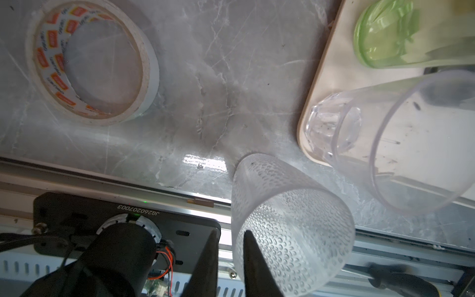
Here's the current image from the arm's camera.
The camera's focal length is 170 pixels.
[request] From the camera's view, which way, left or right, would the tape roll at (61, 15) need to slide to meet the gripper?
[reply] right
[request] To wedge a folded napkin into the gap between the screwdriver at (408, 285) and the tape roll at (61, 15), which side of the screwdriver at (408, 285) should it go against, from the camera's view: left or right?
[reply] left
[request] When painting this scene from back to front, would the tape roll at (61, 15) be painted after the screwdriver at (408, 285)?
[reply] yes
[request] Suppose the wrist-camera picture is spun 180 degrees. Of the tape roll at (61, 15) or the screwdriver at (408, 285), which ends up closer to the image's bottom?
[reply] the tape roll
